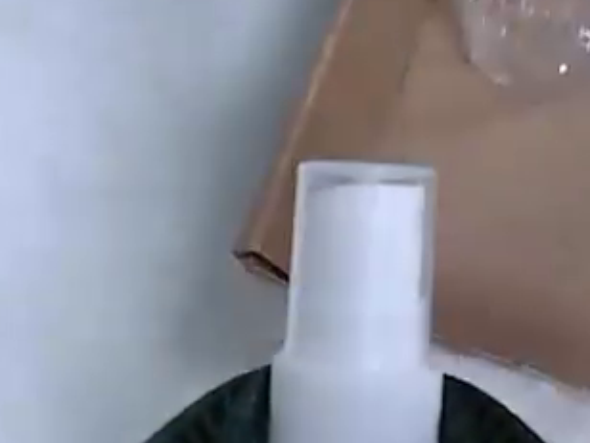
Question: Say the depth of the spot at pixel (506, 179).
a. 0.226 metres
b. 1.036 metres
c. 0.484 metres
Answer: a. 0.226 metres

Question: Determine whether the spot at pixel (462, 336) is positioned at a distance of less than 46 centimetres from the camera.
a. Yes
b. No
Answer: a. Yes

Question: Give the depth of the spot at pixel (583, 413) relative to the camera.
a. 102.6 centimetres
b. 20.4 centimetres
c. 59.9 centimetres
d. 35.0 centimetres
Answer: b. 20.4 centimetres

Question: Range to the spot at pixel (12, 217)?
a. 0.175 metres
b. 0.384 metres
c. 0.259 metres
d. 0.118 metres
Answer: c. 0.259 metres

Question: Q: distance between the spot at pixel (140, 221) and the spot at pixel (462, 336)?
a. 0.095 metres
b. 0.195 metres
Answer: a. 0.095 metres

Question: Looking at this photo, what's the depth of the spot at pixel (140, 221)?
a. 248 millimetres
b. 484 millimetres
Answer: a. 248 millimetres

